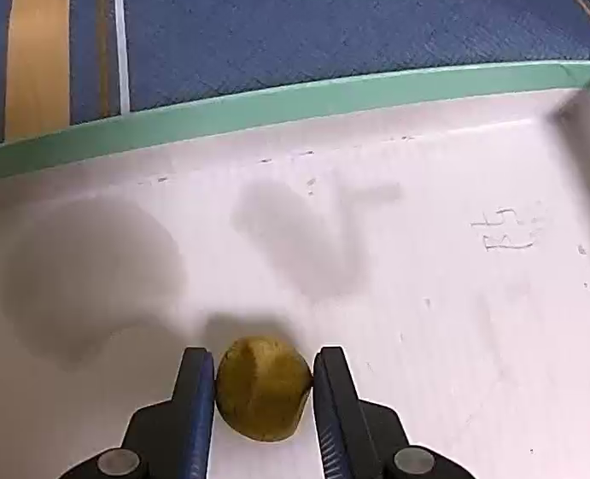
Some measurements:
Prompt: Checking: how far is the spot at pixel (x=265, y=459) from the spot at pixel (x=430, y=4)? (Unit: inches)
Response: 6.5 in

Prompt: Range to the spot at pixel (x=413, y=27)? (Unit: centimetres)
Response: 17.4 cm

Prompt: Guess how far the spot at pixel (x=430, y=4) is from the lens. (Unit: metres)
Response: 0.179 m

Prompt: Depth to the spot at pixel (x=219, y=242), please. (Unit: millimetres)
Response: 149 mm

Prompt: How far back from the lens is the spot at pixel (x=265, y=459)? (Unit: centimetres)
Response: 13.1 cm

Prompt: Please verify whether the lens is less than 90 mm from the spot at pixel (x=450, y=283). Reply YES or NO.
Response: NO

